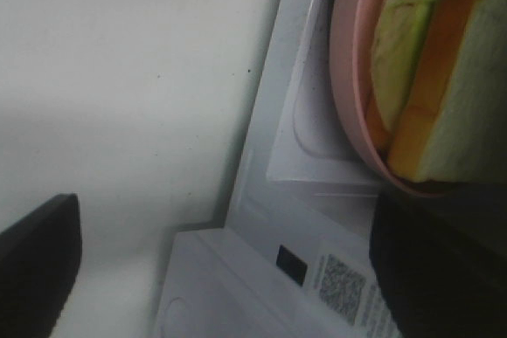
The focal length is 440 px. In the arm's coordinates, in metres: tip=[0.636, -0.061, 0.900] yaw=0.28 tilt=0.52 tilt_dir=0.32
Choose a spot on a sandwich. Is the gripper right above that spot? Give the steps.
Sandwich: at (436, 76)
Spot straight below the gripper: (89, 88)
Gap right in the image ≈ 0.161 m
Gap up in the image ≈ 0.010 m
Image right, in the arm's axes = (cos(yaw), sin(yaw)) = (cos(0.28), sin(0.28)) = (0.961, 0.276)
Image up, in the arm's axes = (-sin(yaw), cos(yaw)) = (-0.276, 0.961)
Move = gap right · image right + gap up · image up = 0.161 · (0.961, 0.276) + 0.010 · (-0.276, 0.961) = (0.152, 0.054) m
New position = tip + move = (0.636, -0.061) + (0.152, 0.054) = (0.788, -0.007) m
Length of the move = √(0.152² + 0.054²) = 0.161 m
Lined up (within 0.02 m)? 0.161 ≥ 0.02, so no
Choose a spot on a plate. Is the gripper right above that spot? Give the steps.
Plate: at (355, 76)
Spot straight below the gripper: (89, 88)
Gap right in the image ≈ 0.108 m
Gap up in the image ≈ 0.015 m
Image right, in the arm's axes = (cos(yaw), sin(yaw)) = (cos(0.28), sin(0.28)) = (0.961, 0.276)
Image up, in the arm's axes = (-sin(yaw), cos(yaw)) = (-0.276, 0.961)
Move = gap right · image right + gap up · image up = 0.108 · (0.961, 0.276) + 0.015 · (-0.276, 0.961) = (0.100, 0.044) m
New position = tip + move = (0.636, -0.061) + (0.100, 0.044) = (0.736, -0.017) m
Length of the move = √(0.100² + 0.044²) = 0.109 m
Lined up (within 0.02 m)? 0.109 ≥ 0.02, so no
